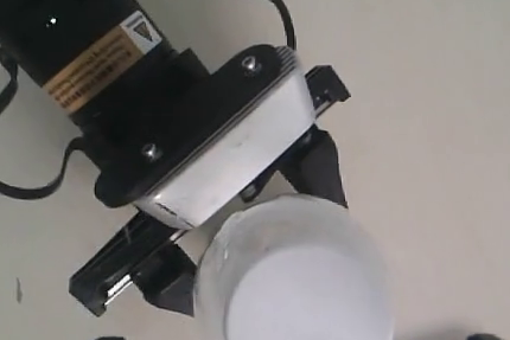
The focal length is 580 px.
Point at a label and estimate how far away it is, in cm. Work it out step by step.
Location: (119, 50)
Edges: (56, 101), (151, 24)
Size in the image = √((151 − 56)² + (101 − 24)²) = 122 px
True size ≈ 5.3 cm
Depth = focal length × true size / size in the image = 580 × 5.3 / 122 = 25.2 cm
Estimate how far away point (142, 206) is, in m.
0.20
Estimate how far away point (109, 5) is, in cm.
24.6
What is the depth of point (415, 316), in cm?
37.5
